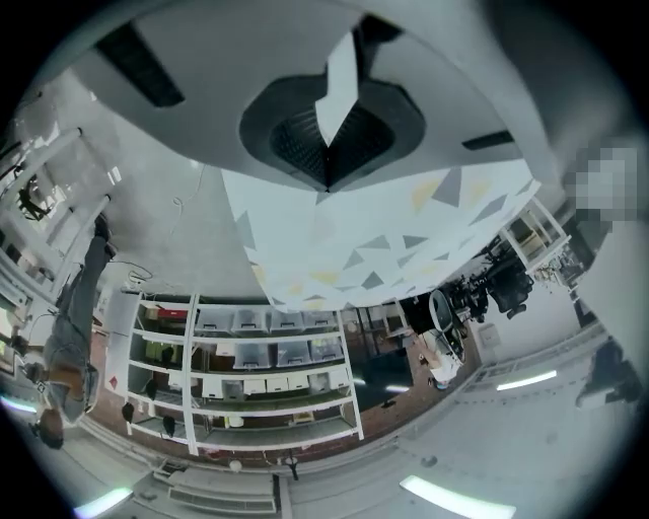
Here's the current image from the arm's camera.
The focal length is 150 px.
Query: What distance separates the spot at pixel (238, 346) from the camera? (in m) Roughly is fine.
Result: About 1.6 metres from the camera.
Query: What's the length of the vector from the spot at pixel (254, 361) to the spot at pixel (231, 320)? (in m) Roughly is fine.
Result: roughly 0.6 metres
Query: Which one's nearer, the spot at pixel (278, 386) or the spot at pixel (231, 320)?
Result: Pretty sure it's the spot at pixel (278, 386).
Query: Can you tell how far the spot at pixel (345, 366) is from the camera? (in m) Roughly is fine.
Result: I'd say 1.8 metres.
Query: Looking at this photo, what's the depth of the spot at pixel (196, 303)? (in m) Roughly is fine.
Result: I'd estimate 1.6 metres.
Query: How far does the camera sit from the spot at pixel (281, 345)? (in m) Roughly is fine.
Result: I'd say 1.7 metres.
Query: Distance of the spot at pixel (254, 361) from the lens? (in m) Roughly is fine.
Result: 1.5 metres, roughly.
